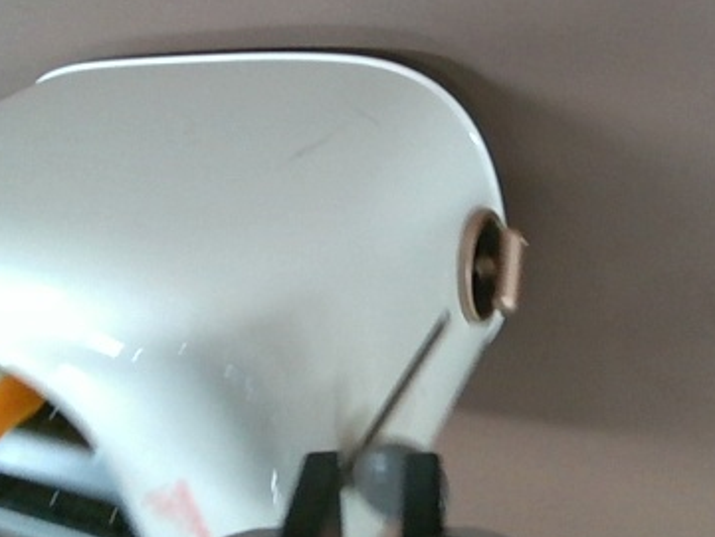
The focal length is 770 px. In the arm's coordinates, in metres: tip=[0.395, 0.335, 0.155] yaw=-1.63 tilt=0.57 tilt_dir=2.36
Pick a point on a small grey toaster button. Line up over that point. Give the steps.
Small grey toaster button: at (387, 466)
Where the gripper would land: (562, 158)
Gap right in the image ≈ -0.004 m
Gap up in the image ≈ -0.012 m
Image right, in the arm's axes = (cos(yaw), sin(yaw)) = (cos(-1.63), sin(-1.63)) = (-0.059, -0.998)
Image up, in the arm's axes = (-sin(yaw), cos(yaw)) = (0.998, -0.059)
Move = gap right × image right + gap up × image up = -0.004 × (-0.059, -0.998) + (-0.012) × (0.998, -0.059) = (-0.012, 0.005) m
New position = tip + move = (0.395, 0.335) + (-0.012, 0.005) = (0.383, 0.340) m
Distance to move = √((-0.012)² + 0.005²) = 0.013 m
Already lined up (within 0.02 m)? 0.013 < 0.02, so yes
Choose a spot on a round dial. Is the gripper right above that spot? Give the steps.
Round dial: at (490, 276)
Where the gripper would land: (562, 158)
Gap right in the image ≈ -0.012 m
Gap up in the image ≈ -0.025 m
Image right, in the arm's axes = (cos(yaw), sin(yaw)) = (cos(-1.63), sin(-1.63)) = (-0.059, -0.998)
Image up, in the arm's axes = (-sin(yaw), cos(yaw)) = (0.998, -0.059)
Move = gap right × image right + gap up × image up = -0.012 × (-0.059, -0.998) + (-0.025) × (0.998, -0.059) = (-0.024, 0.013) m
New position = tip + move = (0.395, 0.335) + (-0.024, 0.013) = (0.371, 0.348) m
Distance to move = √((-0.024)² + 0.013²) = 0.027 m
Lined up (within 0.02 m)? 0.027 ≥ 0.02, so no
